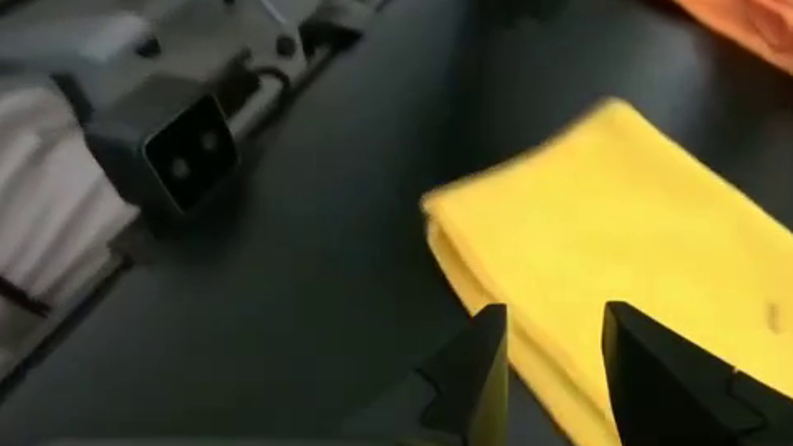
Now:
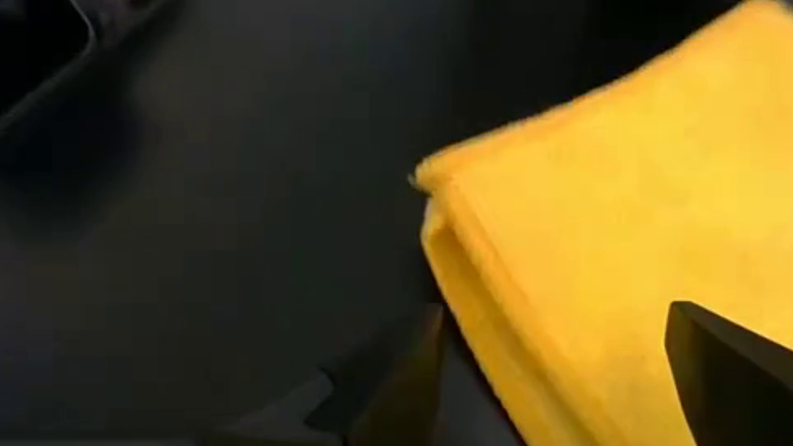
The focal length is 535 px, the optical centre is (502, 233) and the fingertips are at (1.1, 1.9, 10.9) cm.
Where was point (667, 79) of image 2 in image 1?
[561, 148]
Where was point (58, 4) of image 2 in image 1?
[228, 142]
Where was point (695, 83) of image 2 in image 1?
[579, 149]
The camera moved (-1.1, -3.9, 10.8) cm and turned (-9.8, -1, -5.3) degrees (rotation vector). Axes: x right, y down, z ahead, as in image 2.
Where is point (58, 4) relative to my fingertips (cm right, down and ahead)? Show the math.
Same point in image 1: (228, 142)
Lens distortion: small
With the camera's turn undone = (228, 142) rotated by (9.8, 1, 5.3) degrees = (241, 19)
Shift in x = 241 - 58 = 183 px
Pixels from centre = 241 - 502 = -261 px
Depth = (focal length * move right - pixels from centre * move ahead) / shift = (535 * (-1.1) - (-261) * 10.8) / 183 = (-588.5 - (-2818.8)) / 183 = 2230.3 / 183 = 12.2 cm
Right of the camera: about -10.3 cm
Down from the camera: about -5.3 cm
From the fingertips = (right, down, depth) - fingertips = (-10.3, -5.3, 12.2) - (1.1, 1.9, 10.9) = (-11.4, -7.2, 1.3) cm
Between the fingers? no
